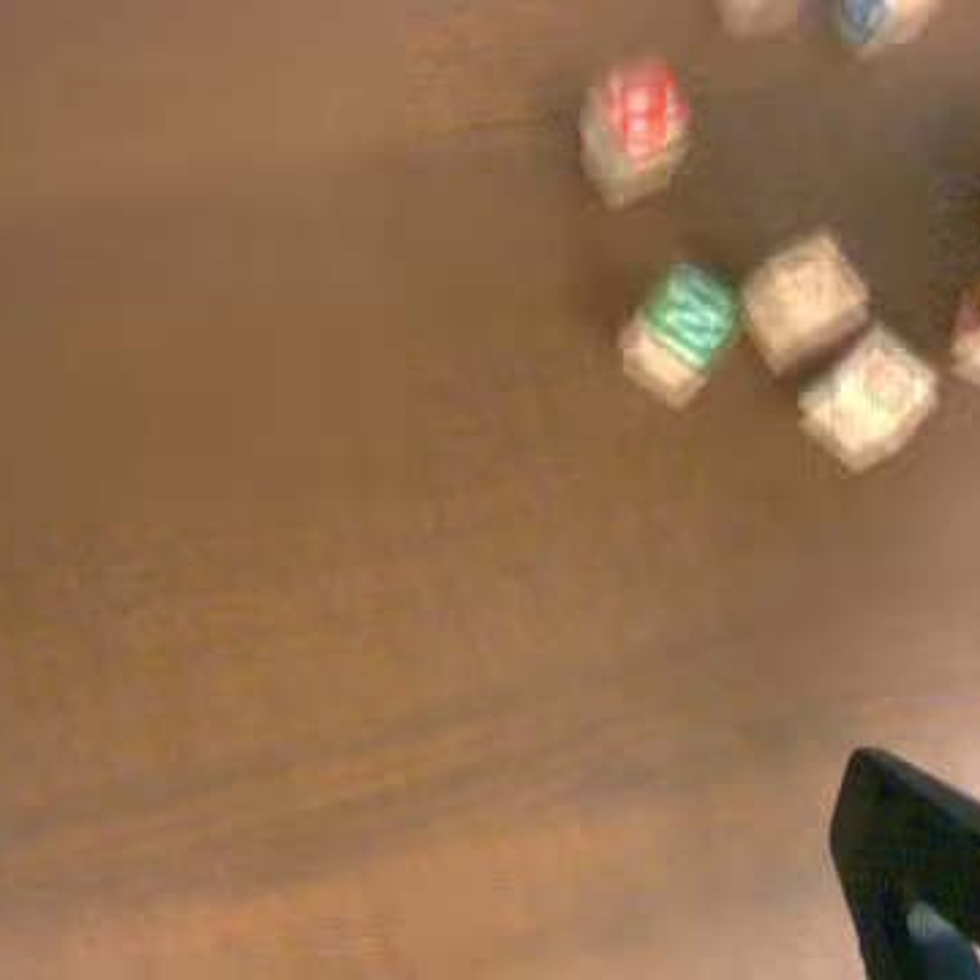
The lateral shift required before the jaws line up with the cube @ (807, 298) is 6 inches right.
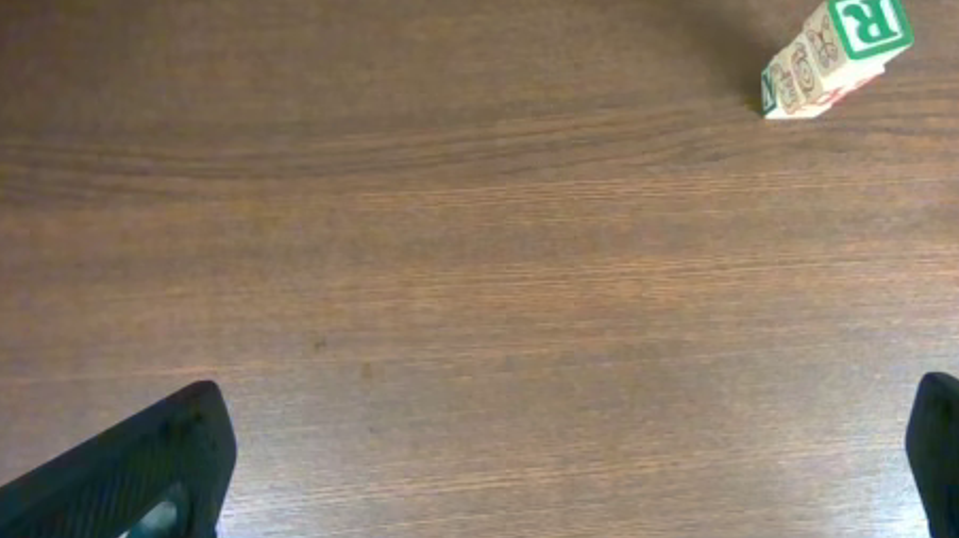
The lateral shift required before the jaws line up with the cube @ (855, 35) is 5 inches right.
